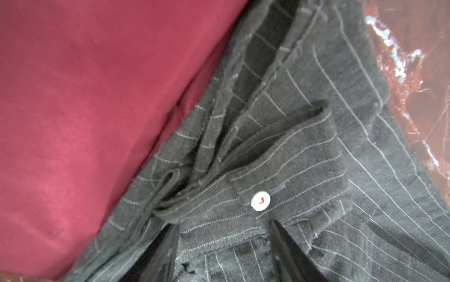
<question>Cropping away the half of the image with the part of the charcoal pinstriped cloth shirt at pixel x=378, y=208, which half would be kept, right or left?</question>
<answer>left</answer>
<question>Pushing the charcoal pinstriped cloth shirt at pixel x=378, y=208 leftward: does that bring it nearer the image centre?</question>
<answer>yes</answer>
